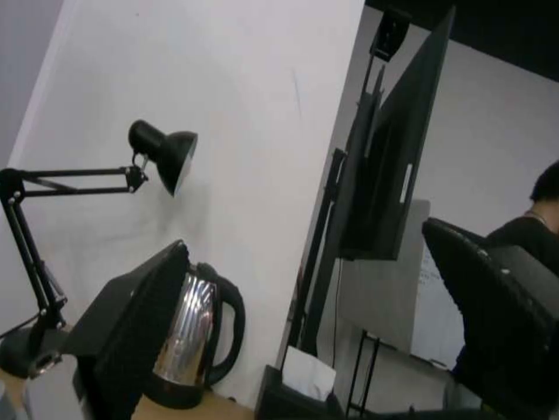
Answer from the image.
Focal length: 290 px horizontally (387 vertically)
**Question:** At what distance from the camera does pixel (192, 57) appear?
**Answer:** 83 cm

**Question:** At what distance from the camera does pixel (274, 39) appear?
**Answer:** 82 cm

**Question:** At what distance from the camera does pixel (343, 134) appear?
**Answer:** 268 cm

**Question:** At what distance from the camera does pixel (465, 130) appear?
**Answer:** 265 cm

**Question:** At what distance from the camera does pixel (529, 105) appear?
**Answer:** 267 cm

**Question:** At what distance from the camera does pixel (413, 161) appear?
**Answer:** 72 cm

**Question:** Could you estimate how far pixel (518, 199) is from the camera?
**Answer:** 261 cm

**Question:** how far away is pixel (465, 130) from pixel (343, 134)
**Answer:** 114 cm

